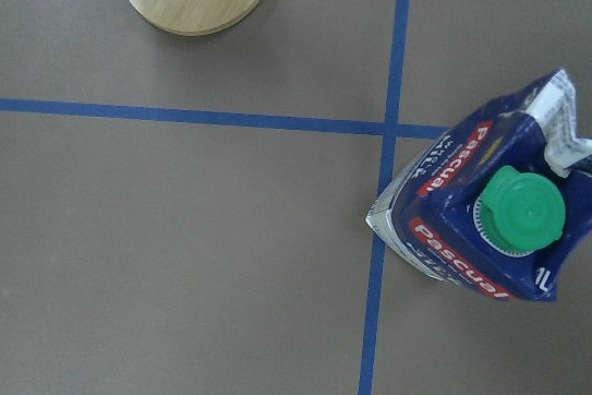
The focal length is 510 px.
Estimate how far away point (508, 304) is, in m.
0.385
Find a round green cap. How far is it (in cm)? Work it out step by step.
Pixel: (523, 210)
Edges: (481, 203), (564, 219)
Size in pixels = √((564 - 481)² + (219 - 203)²) = 85 px
Physical size ≈ 3.4 cm
Distance = focal length × physical size / size in pixels = 510 × 3.4 / 85 = 20.4 cm
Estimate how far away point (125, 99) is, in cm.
40.8
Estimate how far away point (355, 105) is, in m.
0.391
